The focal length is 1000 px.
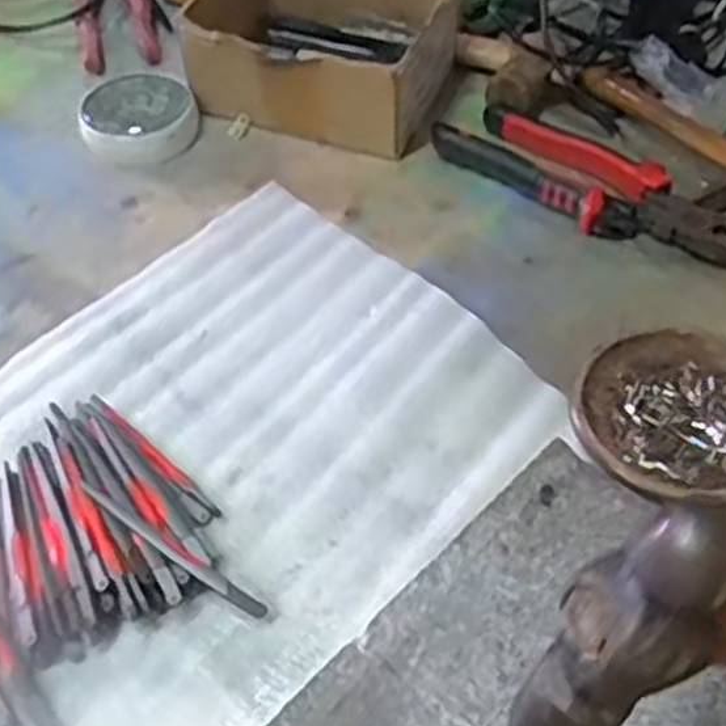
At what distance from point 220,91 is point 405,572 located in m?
0.381

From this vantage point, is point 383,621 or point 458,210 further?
point 458,210

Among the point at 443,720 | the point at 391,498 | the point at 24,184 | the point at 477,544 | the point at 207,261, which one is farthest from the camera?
the point at 24,184

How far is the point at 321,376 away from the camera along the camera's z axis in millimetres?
531

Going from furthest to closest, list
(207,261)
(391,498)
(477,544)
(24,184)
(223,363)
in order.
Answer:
(24,184)
(207,261)
(223,363)
(391,498)
(477,544)

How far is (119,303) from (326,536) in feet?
0.653

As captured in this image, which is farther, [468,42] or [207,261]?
[468,42]

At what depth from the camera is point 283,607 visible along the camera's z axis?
0.443m

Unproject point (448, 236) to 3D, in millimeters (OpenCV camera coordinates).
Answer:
(53, -78, 615)

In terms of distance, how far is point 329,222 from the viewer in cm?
61.7

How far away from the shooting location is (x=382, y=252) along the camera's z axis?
23.36 inches

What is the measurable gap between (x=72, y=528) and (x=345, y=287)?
209mm

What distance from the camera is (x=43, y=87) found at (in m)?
0.746

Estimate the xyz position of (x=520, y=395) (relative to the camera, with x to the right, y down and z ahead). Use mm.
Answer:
(83, 17, 520)

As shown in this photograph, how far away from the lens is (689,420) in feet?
1.641

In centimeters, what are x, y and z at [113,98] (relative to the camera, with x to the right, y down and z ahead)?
(-16.9, -18.0, 68.9)

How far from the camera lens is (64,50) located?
768 millimetres

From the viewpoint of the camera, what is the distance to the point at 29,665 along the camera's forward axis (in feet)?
1.397

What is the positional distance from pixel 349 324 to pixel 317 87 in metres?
0.184

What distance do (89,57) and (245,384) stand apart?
0.341 metres

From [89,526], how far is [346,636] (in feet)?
0.406

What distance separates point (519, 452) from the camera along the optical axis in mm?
498
